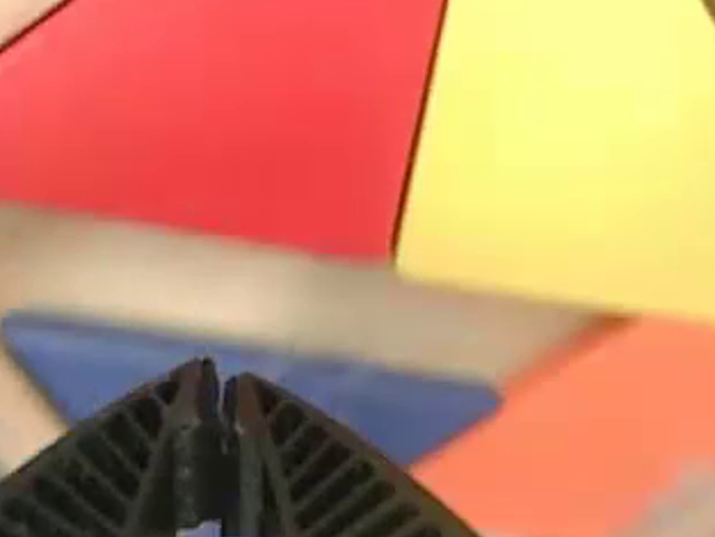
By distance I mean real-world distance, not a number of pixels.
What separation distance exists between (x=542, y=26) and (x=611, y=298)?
37 millimetres

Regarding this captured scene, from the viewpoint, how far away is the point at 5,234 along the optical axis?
0.136 metres

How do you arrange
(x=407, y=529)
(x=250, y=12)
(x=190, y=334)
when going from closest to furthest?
(x=407, y=529) → (x=250, y=12) → (x=190, y=334)

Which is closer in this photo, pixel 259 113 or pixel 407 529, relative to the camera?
pixel 407 529

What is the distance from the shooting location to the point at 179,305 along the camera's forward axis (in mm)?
141

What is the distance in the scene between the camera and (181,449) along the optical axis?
0.372 ft

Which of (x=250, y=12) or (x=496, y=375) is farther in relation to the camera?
(x=496, y=375)

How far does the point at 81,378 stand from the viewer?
0.457 ft

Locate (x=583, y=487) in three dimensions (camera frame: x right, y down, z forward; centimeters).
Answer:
(3.2, 3.1, 14.9)

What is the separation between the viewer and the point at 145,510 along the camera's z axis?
0.339 feet

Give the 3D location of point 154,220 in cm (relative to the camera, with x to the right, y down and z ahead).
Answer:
(-2.6, -0.6, 13.0)

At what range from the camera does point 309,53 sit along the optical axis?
4.89 inches

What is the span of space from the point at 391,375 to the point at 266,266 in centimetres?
2.4

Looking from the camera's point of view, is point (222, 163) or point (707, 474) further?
point (707, 474)

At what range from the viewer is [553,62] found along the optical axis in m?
0.128

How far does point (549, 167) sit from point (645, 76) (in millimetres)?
16

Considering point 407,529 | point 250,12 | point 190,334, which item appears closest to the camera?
point 407,529

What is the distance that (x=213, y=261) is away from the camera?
0.457 ft

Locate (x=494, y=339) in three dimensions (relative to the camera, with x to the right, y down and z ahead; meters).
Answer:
(0.019, 0.010, 0.146)

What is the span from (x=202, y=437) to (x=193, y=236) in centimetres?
3.2

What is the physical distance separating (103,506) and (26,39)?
5.6 centimetres

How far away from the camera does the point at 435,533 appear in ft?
0.329

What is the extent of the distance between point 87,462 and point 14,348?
0.121 feet
